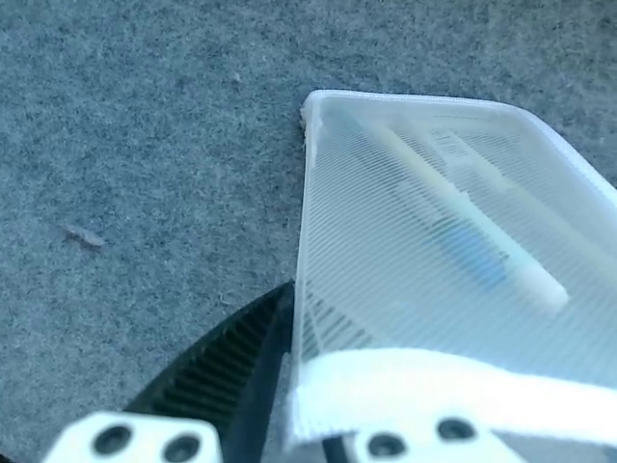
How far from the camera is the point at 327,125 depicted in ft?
0.74

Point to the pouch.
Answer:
(434, 242)

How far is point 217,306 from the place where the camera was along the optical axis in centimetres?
24.1

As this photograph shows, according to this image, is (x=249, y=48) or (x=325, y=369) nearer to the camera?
(x=325, y=369)

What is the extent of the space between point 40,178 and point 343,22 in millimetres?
186

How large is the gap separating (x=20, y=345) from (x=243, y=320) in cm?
19.5

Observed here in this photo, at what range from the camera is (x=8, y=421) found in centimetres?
24.3

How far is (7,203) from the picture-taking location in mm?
239

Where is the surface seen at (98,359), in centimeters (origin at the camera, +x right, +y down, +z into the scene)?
(-11.7, 7.0, 24.2)

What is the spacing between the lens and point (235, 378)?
0.09m

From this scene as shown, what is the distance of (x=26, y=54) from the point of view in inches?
9.35

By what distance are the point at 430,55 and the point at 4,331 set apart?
0.28 metres

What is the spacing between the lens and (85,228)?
0.785 ft

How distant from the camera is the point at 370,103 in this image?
227mm

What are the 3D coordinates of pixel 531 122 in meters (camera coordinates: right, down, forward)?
(0.119, -0.060, 0.237)

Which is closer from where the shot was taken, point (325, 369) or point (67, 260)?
point (325, 369)

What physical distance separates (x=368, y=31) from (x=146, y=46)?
0.397 ft
